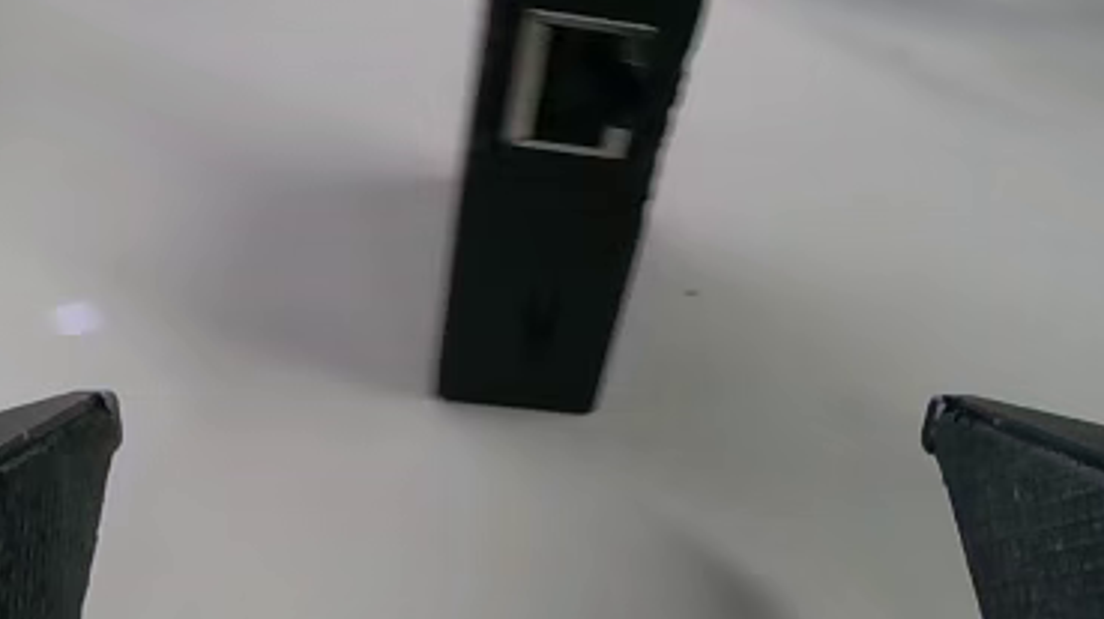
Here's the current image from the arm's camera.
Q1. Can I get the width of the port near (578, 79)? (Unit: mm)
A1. My estimate is 13mm.

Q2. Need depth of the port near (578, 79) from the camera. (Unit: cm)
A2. Estimated at 11.5cm.

